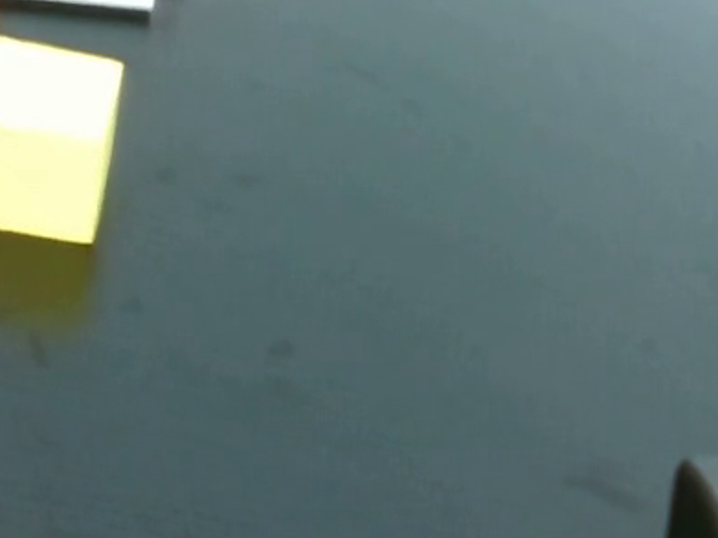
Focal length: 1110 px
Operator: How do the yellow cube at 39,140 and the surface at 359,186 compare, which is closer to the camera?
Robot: The yellow cube at 39,140.
